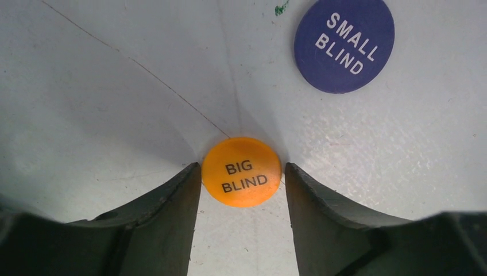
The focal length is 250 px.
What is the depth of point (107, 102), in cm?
13.5
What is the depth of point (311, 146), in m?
0.146
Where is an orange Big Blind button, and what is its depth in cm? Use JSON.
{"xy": [240, 172], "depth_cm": 14.6}
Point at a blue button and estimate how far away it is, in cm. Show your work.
Location: (344, 39)
Endpoints: (294, 46), (392, 46)
Apparent size = 392 - 294 = 98 px
Physical size ≈ 4.8 cm
Depth = focal length · physical size / apparent size = 250 · 4.8 / 98 = 12.2 cm
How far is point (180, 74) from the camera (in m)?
0.129
